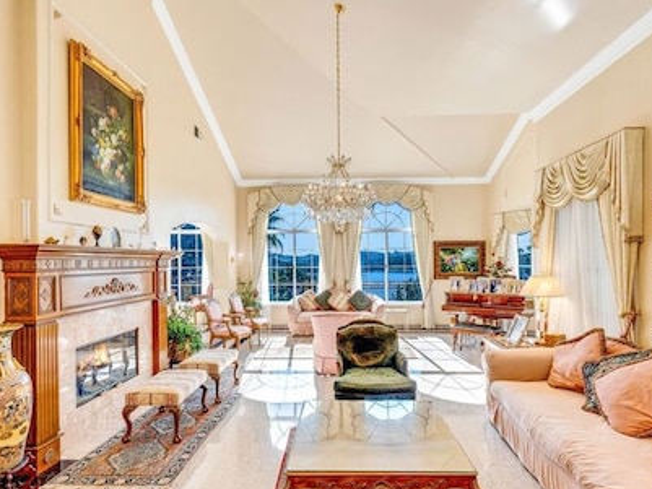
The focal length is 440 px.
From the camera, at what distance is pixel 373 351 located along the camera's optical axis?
15.8ft

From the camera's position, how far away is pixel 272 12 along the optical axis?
5495 millimetres

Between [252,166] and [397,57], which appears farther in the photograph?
[252,166]

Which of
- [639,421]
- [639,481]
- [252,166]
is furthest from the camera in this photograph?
[252,166]

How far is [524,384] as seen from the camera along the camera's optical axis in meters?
3.98

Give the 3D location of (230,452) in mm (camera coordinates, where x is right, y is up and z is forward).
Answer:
(-805, -1750, 3658)

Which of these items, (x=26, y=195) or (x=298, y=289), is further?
(x=298, y=289)

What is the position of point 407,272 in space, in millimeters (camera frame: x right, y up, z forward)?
(1920, -664, 10419)

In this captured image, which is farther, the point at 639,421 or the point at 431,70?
the point at 431,70

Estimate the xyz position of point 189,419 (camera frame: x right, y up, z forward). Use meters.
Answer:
(-1.37, -1.77, 4.39)

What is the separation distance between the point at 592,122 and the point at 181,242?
7035 millimetres

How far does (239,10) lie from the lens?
6.00 meters

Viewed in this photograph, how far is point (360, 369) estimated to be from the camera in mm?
4639

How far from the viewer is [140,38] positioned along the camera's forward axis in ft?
17.5

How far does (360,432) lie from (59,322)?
8.42ft

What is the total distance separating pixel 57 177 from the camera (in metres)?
3.76

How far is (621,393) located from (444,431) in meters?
1.19

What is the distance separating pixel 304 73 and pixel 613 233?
16.5ft

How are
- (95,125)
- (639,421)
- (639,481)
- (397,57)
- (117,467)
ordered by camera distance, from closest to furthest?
(639,481)
(639,421)
(117,467)
(95,125)
(397,57)

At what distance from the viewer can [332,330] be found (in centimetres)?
605

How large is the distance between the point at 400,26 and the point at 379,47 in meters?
0.59

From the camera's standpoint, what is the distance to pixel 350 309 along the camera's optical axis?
924cm

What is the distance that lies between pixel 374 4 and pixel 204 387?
4.41 m
